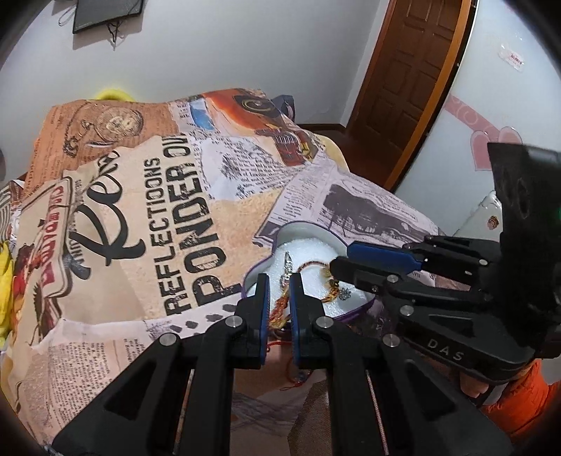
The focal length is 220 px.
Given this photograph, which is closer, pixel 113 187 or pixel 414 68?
pixel 113 187

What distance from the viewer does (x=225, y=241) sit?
0.694 feet

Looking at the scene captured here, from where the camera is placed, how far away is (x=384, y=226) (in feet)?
0.836

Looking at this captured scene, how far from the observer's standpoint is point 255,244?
0.714 ft

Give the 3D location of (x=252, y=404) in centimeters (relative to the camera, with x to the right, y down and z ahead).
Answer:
(-1.9, 11.9, 10.7)

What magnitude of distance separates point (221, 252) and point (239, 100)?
22.73 inches

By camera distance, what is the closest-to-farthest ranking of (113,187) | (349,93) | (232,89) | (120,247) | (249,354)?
(249,354) → (120,247) → (113,187) → (232,89) → (349,93)

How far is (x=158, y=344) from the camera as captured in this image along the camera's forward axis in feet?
0.199

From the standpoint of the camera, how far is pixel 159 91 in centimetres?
94.0

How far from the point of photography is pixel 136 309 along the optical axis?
0.138m

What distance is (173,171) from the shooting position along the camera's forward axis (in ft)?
0.812

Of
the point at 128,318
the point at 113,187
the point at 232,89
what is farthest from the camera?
the point at 232,89

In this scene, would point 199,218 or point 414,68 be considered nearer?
point 199,218

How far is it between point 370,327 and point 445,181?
3.736 ft

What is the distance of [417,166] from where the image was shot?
1.017m

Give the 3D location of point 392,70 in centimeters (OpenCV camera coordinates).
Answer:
(96.9, -136.1, 132.4)

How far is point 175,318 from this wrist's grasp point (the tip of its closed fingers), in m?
0.095

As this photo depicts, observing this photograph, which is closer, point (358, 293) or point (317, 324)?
point (317, 324)

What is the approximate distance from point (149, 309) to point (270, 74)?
1608mm

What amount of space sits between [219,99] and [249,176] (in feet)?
1.524

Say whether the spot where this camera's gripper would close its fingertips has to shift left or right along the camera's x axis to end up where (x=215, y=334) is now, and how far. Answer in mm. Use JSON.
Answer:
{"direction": "left", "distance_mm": 24}

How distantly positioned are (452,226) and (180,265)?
4.221 ft

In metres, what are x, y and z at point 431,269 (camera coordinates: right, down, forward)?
(0.111, 0.032, 0.128)

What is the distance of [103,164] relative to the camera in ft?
0.833

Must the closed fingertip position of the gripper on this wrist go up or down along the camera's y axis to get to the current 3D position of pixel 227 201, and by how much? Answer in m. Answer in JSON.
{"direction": "up", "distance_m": 0.063}

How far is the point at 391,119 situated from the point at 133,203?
199.0 cm

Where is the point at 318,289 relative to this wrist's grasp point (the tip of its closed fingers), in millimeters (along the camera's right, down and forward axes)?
(29, 14, 29)
